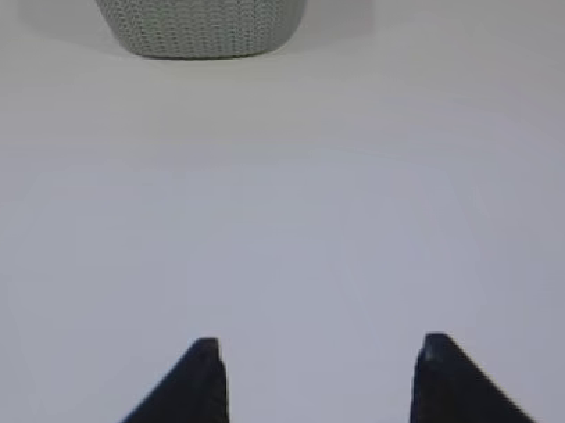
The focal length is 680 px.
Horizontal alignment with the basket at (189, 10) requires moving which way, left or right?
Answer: left
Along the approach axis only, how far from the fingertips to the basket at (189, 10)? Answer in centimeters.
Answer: 37.0 cm
